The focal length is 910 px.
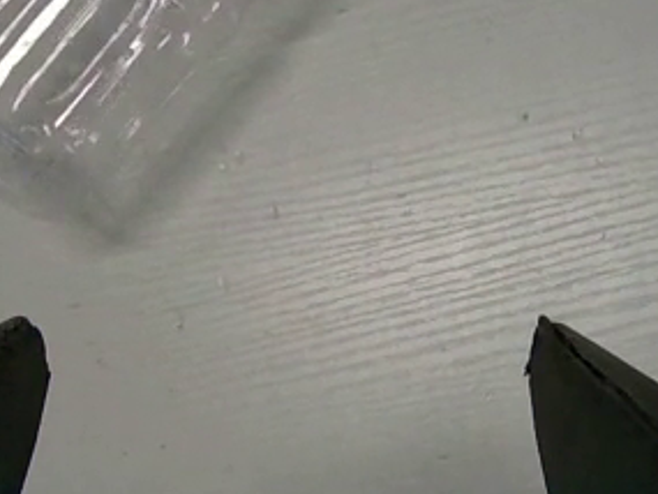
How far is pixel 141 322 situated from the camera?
0.296 m

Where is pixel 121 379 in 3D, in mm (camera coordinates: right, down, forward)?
(-68, 43, 295)

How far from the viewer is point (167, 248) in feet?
0.974

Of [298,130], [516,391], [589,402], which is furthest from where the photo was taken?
[298,130]

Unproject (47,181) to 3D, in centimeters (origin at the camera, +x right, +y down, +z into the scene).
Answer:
(-9.9, -2.3, 31.6)

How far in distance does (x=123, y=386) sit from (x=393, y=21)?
0.477 feet

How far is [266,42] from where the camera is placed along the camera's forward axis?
0.297 m

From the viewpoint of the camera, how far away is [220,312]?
287mm

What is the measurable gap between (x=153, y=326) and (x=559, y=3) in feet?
0.530

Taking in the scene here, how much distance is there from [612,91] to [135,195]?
0.156 metres

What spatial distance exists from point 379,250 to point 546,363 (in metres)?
0.136

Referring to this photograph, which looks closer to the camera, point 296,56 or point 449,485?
point 449,485

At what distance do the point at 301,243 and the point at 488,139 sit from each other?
65mm

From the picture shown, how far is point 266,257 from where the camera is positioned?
28.5cm

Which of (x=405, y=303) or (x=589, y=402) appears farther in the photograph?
(x=405, y=303)

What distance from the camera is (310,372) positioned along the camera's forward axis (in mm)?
275

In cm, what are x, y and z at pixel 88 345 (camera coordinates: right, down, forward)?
(-8.0, 3.3, 30.1)

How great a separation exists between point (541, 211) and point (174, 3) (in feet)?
0.474

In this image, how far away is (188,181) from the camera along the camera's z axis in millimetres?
298

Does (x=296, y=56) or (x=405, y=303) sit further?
(x=296, y=56)

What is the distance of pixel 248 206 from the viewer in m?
0.290

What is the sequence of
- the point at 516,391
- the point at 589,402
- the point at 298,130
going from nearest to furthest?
the point at 589,402
the point at 516,391
the point at 298,130

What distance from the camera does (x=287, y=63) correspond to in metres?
0.293
